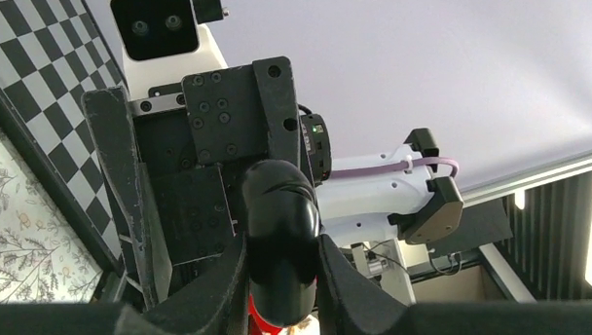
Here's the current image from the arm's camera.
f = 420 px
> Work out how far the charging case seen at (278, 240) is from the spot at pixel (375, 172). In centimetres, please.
30.0 cm
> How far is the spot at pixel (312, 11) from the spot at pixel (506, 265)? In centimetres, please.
475.8 cm
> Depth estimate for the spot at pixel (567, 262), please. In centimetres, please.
379.8 cm
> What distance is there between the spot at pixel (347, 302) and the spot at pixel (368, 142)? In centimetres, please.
77.5 cm
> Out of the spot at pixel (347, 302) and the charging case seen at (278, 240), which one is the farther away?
The charging case seen at (278, 240)
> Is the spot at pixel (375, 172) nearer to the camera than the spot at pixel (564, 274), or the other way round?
The spot at pixel (375, 172)
